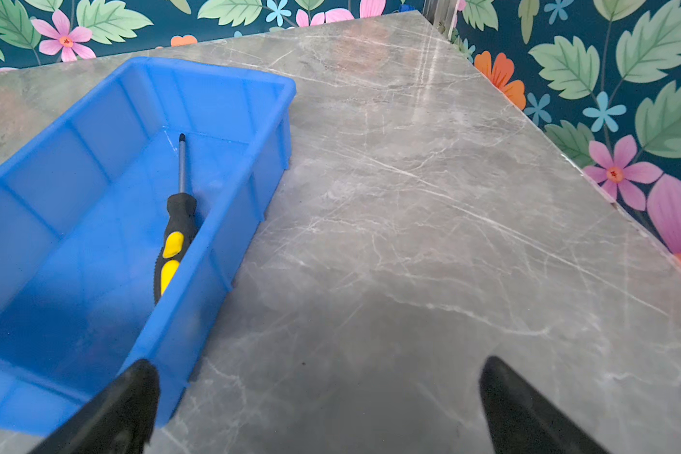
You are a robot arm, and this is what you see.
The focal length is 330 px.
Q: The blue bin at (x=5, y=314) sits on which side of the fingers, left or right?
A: left
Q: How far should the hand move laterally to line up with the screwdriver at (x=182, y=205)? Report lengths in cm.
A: 7.8 to the left
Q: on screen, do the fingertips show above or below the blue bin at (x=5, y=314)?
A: below
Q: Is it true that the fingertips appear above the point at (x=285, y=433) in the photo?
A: yes
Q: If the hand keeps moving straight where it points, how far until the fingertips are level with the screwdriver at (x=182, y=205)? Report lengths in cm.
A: 12.0
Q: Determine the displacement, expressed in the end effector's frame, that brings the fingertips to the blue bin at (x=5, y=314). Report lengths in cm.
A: 16.9 to the left, 5.3 down, 7.3 forward
